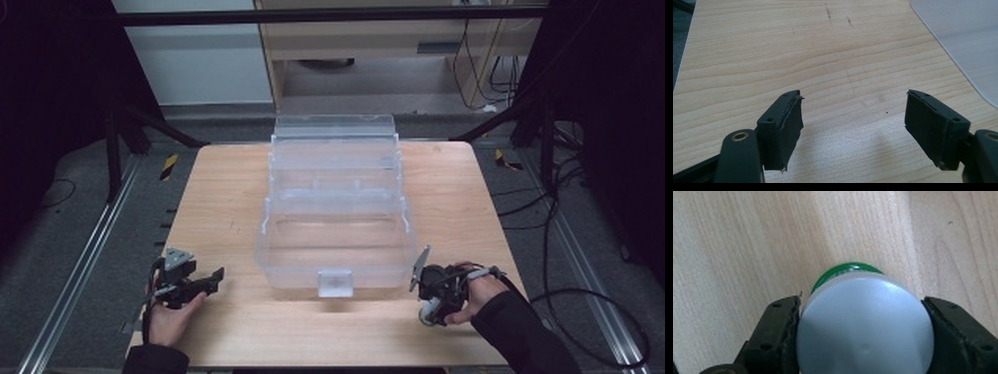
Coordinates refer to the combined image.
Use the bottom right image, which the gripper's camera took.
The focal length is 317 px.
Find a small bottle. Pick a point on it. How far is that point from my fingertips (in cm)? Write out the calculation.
Where the fingertips would meet: at (858, 319), depth ≈ 11.2 cm
Small bottle: at (863, 344), depth ≈ 8.4 cm
Ahead = object depth − fingertip depth = 8.4 − 11.2 = -2.8 cm
Right of the fingertips ≈ -0.1 cm
Down from the fingertips ≈ 0.5 cm
Distance = √(ahead² + right² + down²) = √((-2.8)² + (-0.1)² + 0.5²) = 2.8 cm
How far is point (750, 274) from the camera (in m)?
0.139
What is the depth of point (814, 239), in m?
0.136
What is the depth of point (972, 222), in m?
0.135
